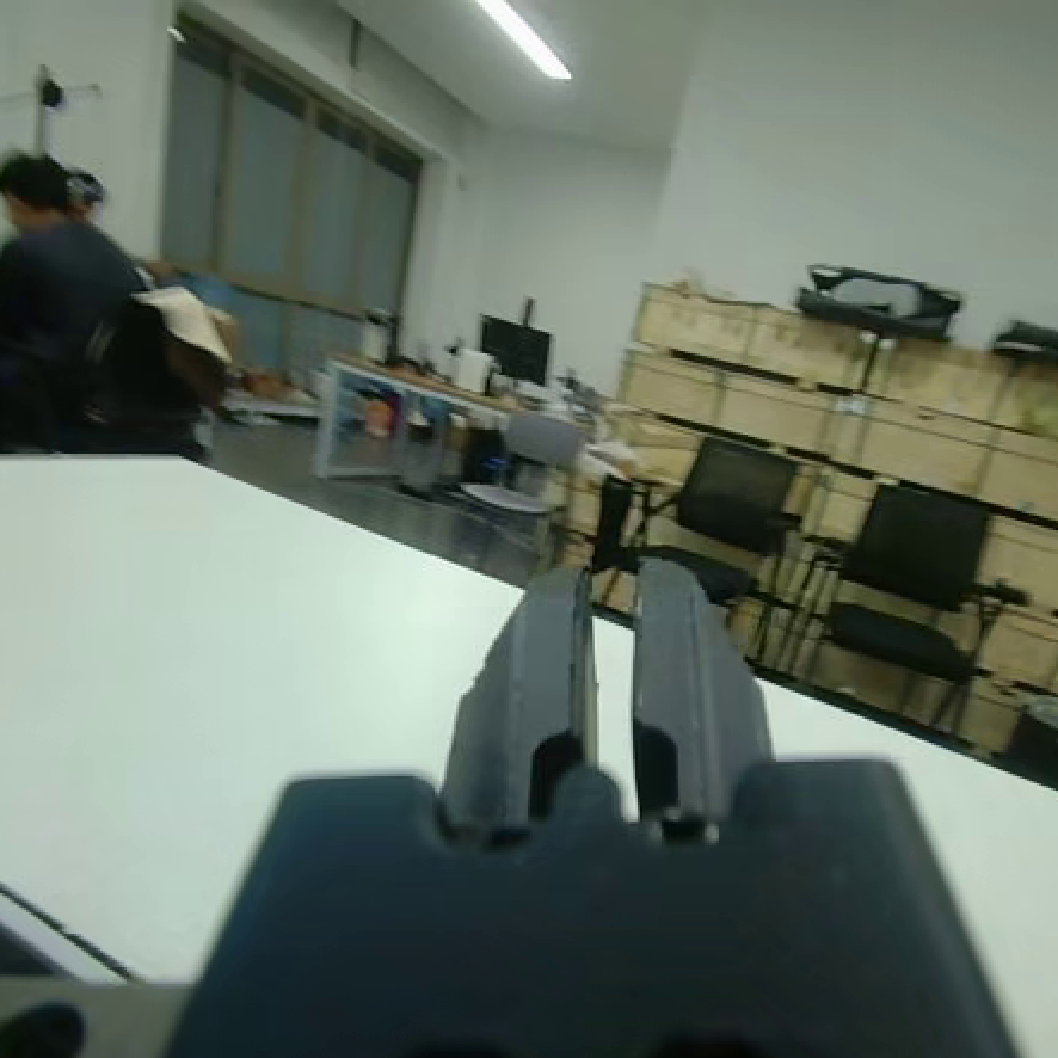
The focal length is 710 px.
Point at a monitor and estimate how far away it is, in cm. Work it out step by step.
Location: (519, 347)
Endpoints: (480, 342), (548, 358)
Apparent size = sqrt((548 - 480)^2 + (358 - 342)^2) = 70 px
True size ≈ 41.7 cm
Depth = focal length * true size / apparent size = 710 * 41.7 / 70 = 423.0 cm
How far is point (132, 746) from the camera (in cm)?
36.4
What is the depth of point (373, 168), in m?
4.885
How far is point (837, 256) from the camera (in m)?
2.869
